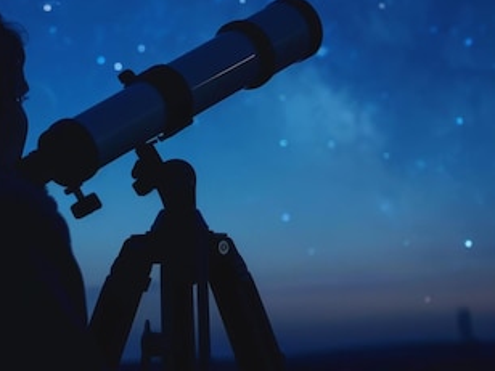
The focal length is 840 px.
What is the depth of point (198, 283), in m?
1.069
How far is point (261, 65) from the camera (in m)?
1.317
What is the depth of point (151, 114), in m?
1.178
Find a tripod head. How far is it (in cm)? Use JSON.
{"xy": [164, 179], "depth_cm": 112.9}
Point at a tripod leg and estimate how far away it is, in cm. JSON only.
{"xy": [121, 297], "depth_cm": 109.6}
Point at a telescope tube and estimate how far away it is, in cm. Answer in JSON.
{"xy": [174, 92], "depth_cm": 120.4}
